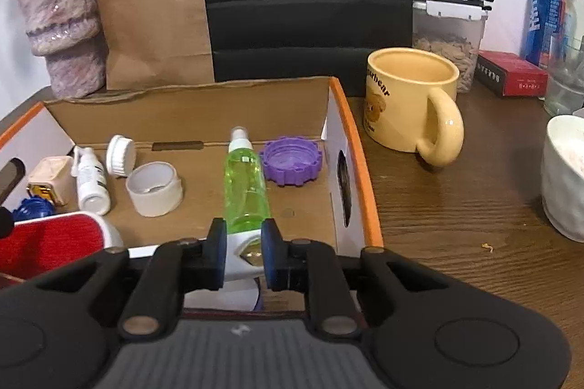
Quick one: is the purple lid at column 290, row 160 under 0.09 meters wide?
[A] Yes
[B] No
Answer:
[A] Yes
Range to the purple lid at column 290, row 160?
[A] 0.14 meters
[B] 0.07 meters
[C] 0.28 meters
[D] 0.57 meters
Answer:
[C] 0.28 meters
